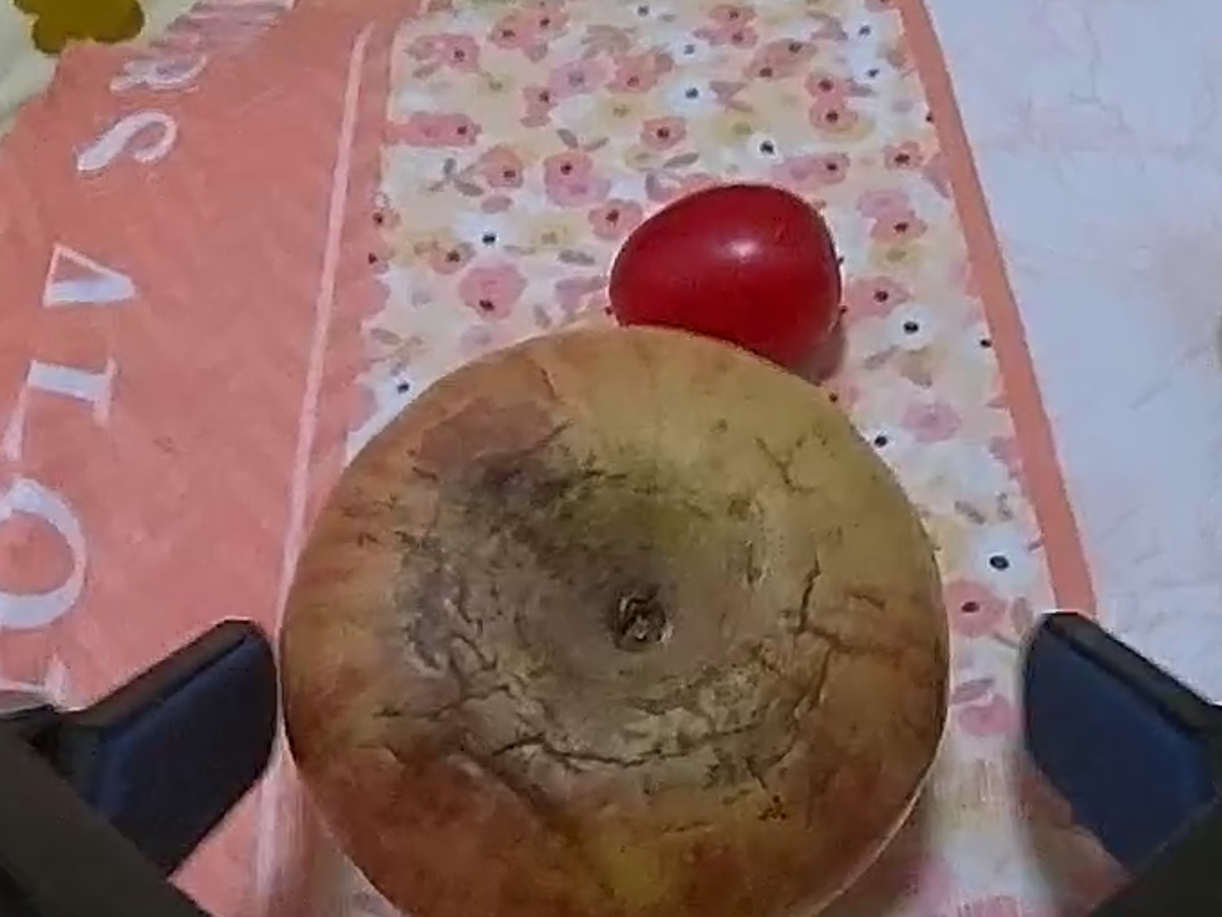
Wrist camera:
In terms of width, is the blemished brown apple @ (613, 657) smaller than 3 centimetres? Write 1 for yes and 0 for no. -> 0
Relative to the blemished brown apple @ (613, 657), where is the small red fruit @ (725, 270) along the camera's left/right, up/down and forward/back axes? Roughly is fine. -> 1 centimetre right, then 4 centimetres up, then 8 centimetres forward
